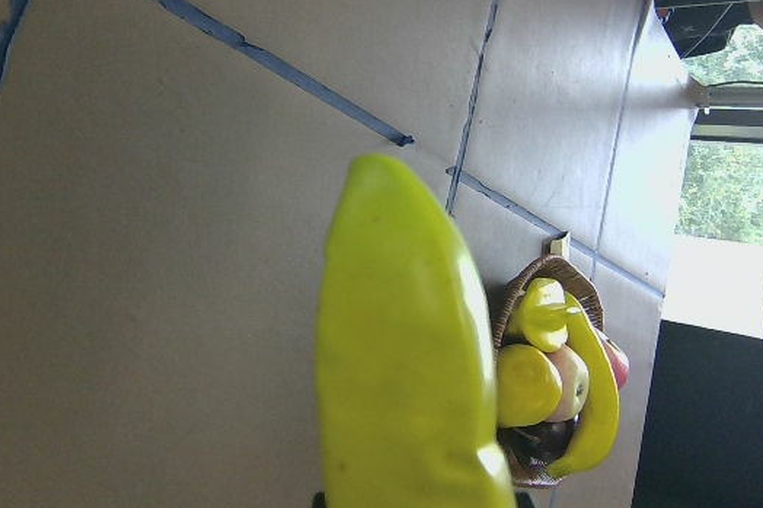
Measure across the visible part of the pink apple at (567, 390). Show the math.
Physical size: about 6.9 cm
Endpoints: (567, 347), (567, 419)
Apparent size = 419 - 347 = 72 px
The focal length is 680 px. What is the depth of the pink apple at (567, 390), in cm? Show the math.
Depth = focal length * physical size / apparent size = 680 * 6.9 / 72 = 65.2 cm
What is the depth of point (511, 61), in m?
0.681
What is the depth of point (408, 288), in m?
0.127
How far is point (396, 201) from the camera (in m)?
0.141
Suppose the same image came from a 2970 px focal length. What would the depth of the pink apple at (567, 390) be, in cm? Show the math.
Depth = focal length * physical size / apparent size = 2970 * 6.9 / 72 = 284.6 cm
